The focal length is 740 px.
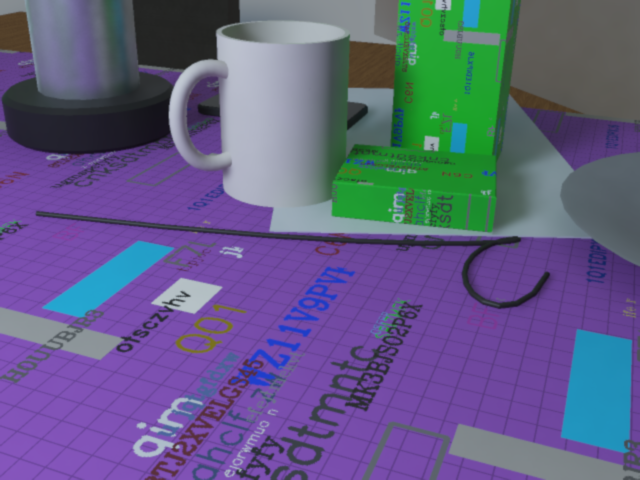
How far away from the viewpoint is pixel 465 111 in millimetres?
496

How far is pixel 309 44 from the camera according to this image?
423 mm

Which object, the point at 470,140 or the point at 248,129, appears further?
the point at 470,140

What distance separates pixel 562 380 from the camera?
306 millimetres

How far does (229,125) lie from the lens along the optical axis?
457mm

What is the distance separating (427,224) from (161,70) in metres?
0.466

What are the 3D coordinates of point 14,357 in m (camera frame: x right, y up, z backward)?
(-0.130, -0.050, -0.315)

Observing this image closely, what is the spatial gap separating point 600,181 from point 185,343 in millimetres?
292

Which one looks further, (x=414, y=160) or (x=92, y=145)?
(x=92, y=145)

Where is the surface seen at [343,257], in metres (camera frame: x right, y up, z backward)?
(0.013, -0.010, -0.404)

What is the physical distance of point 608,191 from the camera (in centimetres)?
46.4

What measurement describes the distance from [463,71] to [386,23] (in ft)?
16.172

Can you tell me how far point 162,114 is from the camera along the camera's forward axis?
576mm

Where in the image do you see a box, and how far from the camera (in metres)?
[417,187], 0.435 metres

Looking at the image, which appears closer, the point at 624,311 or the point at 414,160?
the point at 624,311

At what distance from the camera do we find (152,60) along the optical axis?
96.35 inches

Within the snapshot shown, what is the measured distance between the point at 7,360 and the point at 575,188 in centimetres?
33.3

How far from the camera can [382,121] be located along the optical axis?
0.637 m
